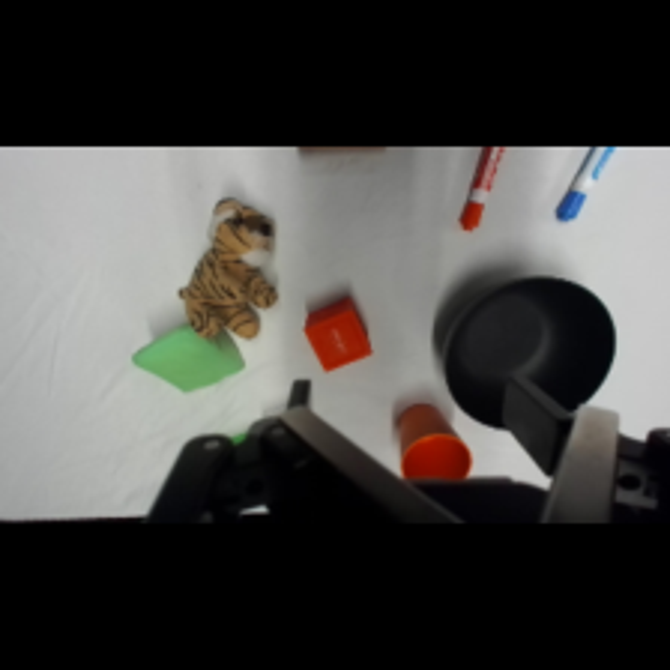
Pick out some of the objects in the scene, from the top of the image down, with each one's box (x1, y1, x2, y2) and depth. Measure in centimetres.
1. blue marker: [556, 147, 616, 221], 36.4 cm
2. red marker: [461, 147, 505, 230], 36.0 cm
3. tiger plush toy: [179, 200, 278, 338], 34.5 cm
4. black bowl: [443, 278, 616, 428], 42.5 cm
5. red box: [305, 299, 374, 371], 38.6 cm
6. green block: [132, 326, 245, 392], 39.4 cm
7. orange cup: [398, 404, 473, 482], 45.6 cm

